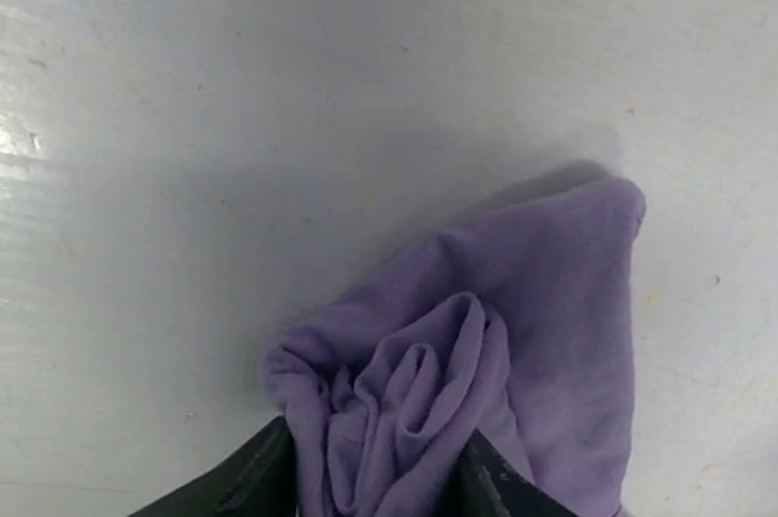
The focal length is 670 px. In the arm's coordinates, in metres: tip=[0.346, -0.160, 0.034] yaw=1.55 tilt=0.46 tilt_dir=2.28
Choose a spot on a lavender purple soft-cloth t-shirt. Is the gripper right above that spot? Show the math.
Lavender purple soft-cloth t-shirt: pixel (494, 329)
Spot straight below the gripper: (376, 433)
Gap right in the image ≈ 0.028 m
Gap up in the image ≈ 0.021 m
Image right, in the arm's axes = (cos(yaw), sin(yaw)) = (cos(1.55), sin(1.55)) = (0.021, 1.000)
Image up, in the arm's axes = (-sin(yaw), cos(yaw)) = (-1.000, 0.021)
Move = gap right × image right + gap up × image up = 0.028 × (0.021, 1.000) + 0.021 × (-1.000, 0.021) = (-0.020, 0.028) m
New position = tip + move = (0.346, -0.160) + (-0.020, 0.028) = (0.326, -0.132) m
Distance to move = √((-0.020)² + 0.028²) = 0.034 m
Lined up (within 0.02 m)? 0.034 ≥ 0.02, so no
